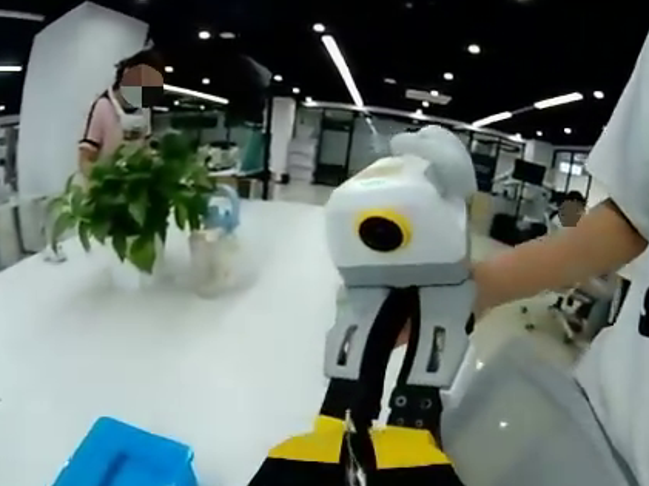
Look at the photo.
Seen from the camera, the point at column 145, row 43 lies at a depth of 289.6 centimetres.
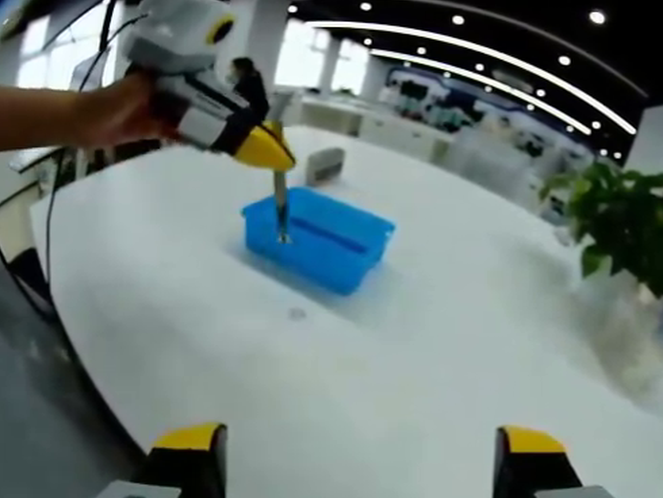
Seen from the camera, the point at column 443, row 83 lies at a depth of 428.8 centimetres.
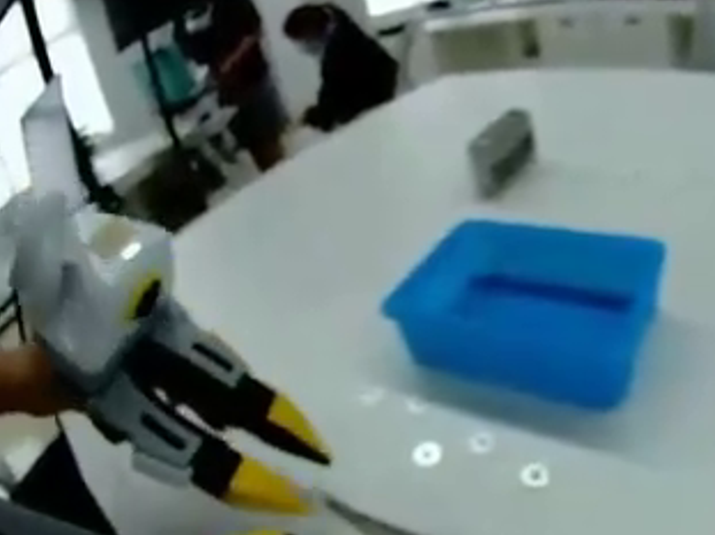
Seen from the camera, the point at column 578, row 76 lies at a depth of 92.8 centimetres.
